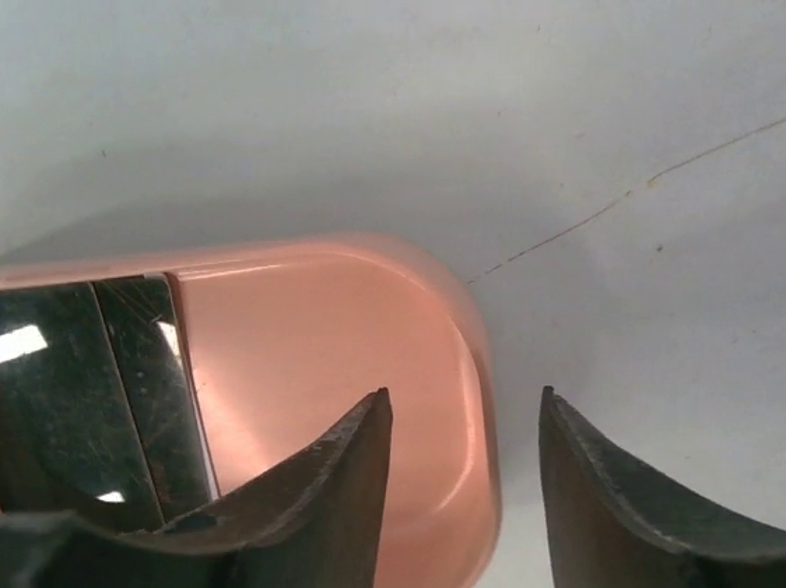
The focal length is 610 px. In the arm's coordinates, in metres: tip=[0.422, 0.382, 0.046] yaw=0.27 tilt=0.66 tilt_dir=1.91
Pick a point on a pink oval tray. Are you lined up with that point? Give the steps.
Pink oval tray: pixel (326, 317)
Where the gripper would land, going straight down: (467, 371)
Gap right in the image ≈ -0.042 m
Gap up in the image ≈ 0.015 m
Image right, in the arm's axes = (cos(yaw), sin(yaw)) = (cos(0.27), sin(0.27)) = (0.964, 0.267)
Image up, in the arm's axes = (-sin(yaw), cos(yaw)) = (-0.267, 0.964)
Move = gap right × image right + gap up × image up = -0.042 × (0.964, 0.267) + 0.015 × (-0.267, 0.964) = (-0.044, 0.003) m
Target = tip + move = (0.422, 0.382) + (-0.044, 0.003) = (0.378, 0.385) m
Length of the move = √((-0.044)² + 0.003²) = 0.044 m
Lined up (within 0.02 m)? 0.044 ≥ 0.02, so no
